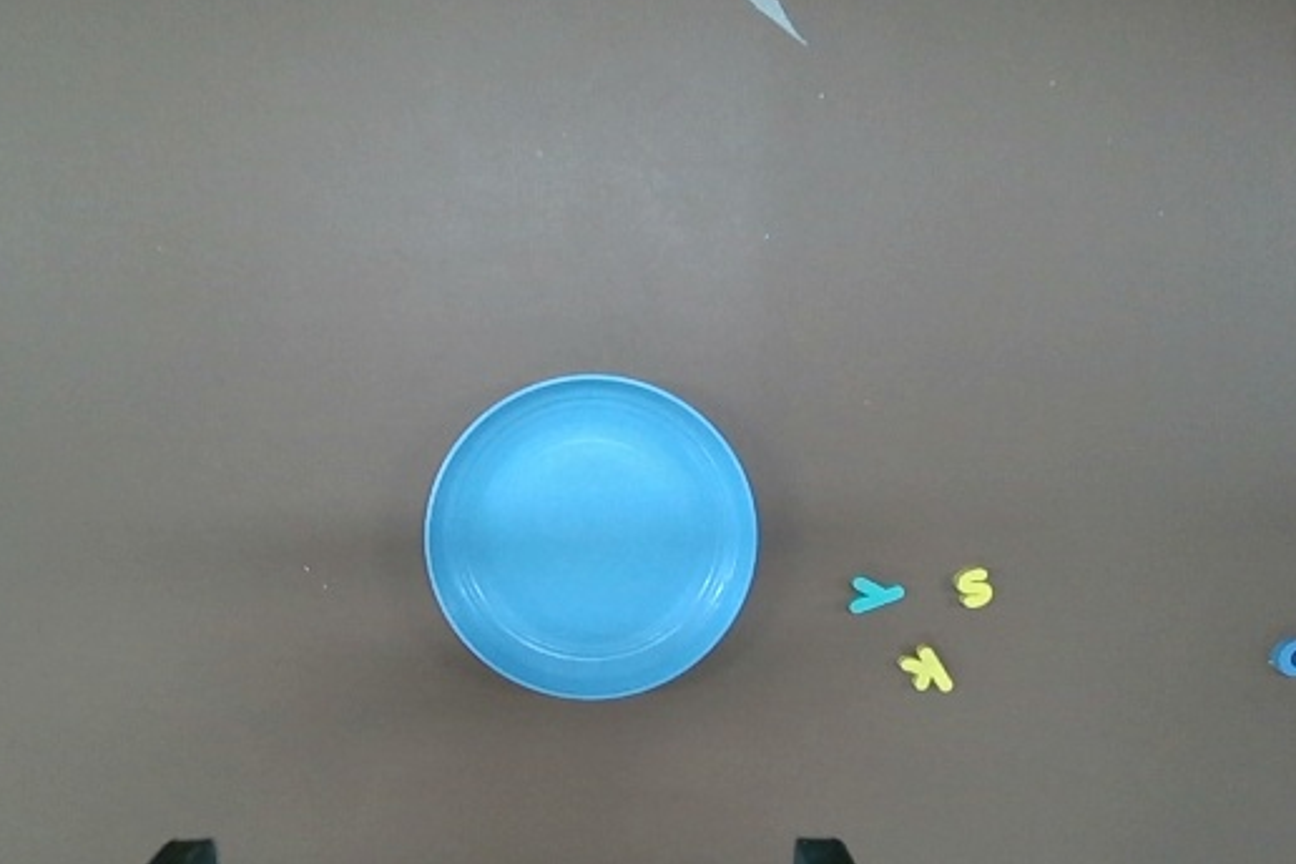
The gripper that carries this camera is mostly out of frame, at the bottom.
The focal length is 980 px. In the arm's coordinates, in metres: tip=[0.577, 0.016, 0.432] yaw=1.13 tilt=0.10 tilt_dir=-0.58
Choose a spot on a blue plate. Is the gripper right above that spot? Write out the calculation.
Blue plate: pixel (594, 518)
Where the gripper would land: (563, 460)
Offset right in the image ≈ 0.018 m
Offset up in the image ≈ -0.036 m
Image right, in the arm's axes = (cos(yaw), sin(yaw)) = (cos(1.13), sin(1.13)) = (0.427, 0.904)
Image up, in the arm's axes = (-sin(yaw), cos(yaw)) = (-0.904, 0.427)
Move = offset right × image right + offset up × image up = 0.018 × (0.427, 0.904) + (-0.036) × (-0.904, 0.427) = (0.040, 0.001) m
Goal = tip + move = (0.577, 0.016) + (0.040, 0.001) = (0.617, 0.017) m
Length of the move = √(0.040² + 0.001²) = 0.040 m
Lined up (within 0.02 m)? 0.040 ≥ 0.02, so no
